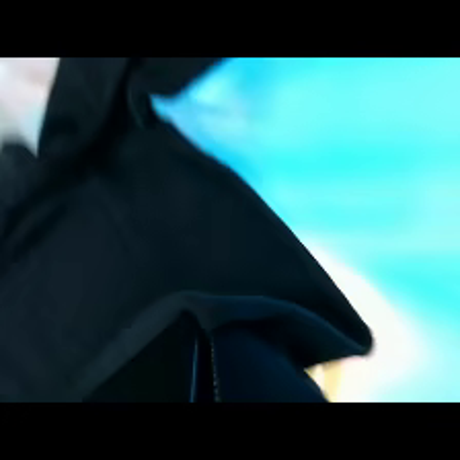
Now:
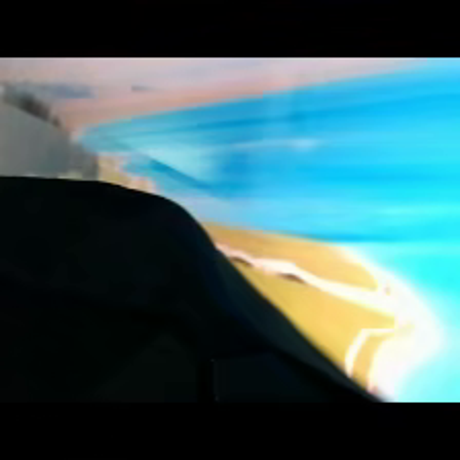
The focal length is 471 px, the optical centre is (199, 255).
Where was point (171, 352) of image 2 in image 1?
on the gripper
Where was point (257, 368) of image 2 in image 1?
on the gripper
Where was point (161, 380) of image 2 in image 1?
on the gripper
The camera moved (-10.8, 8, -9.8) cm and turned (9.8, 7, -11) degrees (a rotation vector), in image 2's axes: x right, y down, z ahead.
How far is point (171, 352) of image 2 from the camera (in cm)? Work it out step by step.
Match in image 1: it moves with the camera, so can't triangulate
Depth ≈ 14.8 cm
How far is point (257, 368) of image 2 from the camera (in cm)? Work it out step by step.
Match in image 1: it moves with the camera, so can't triangulate
Depth ≈ 13.7 cm
